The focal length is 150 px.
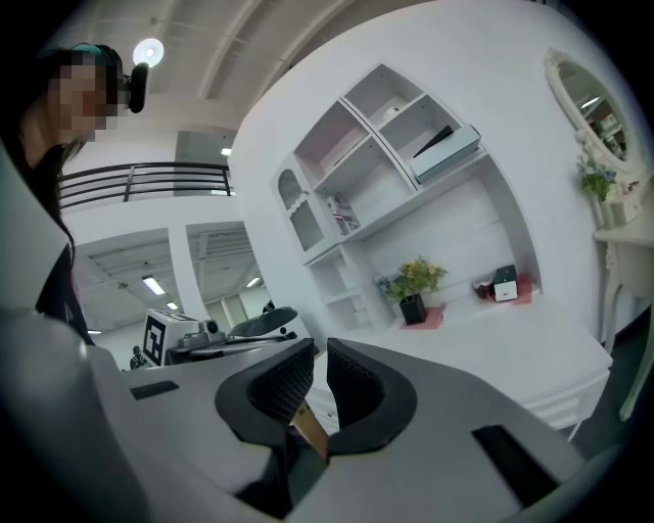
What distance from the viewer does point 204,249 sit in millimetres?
2324

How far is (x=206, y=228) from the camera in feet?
5.75

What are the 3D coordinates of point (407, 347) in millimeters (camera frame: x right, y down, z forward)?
(318, 337, 516)

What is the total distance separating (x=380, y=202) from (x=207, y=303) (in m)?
7.19

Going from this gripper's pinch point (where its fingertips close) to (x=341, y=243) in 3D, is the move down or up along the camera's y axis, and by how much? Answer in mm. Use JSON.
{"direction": "up", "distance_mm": 141}

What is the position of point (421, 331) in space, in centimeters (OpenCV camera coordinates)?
(40.5, 29.6, 55.9)

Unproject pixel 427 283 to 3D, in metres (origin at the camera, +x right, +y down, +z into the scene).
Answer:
(0.494, 0.106, 0.665)

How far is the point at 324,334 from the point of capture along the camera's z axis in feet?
4.32

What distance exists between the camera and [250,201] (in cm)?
177.9

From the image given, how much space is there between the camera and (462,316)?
1.535ft

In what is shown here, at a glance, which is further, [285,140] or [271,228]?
[271,228]

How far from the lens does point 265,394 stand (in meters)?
0.06

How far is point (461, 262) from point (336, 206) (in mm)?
686

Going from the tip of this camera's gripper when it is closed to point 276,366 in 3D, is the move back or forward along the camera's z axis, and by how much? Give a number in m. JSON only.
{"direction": "back", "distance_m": 0.034}

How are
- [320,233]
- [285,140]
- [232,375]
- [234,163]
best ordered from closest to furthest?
[232,375] → [320,233] → [285,140] → [234,163]

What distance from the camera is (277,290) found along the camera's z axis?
5.582 feet

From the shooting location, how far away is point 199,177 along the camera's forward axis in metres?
1.96

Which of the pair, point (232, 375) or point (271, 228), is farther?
point (271, 228)

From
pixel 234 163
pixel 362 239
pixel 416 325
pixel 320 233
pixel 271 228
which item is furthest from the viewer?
pixel 234 163

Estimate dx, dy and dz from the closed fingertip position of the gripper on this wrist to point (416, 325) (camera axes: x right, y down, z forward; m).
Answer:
(0.426, 0.242, 0.518)

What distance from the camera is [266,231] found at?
1.64 meters

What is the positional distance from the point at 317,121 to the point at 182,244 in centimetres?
180.4

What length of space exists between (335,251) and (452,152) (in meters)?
0.64

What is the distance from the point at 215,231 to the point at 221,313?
5358 millimetres

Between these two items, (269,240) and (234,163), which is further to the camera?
(234,163)

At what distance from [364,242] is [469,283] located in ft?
1.97

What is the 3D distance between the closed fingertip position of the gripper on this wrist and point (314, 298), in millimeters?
1249
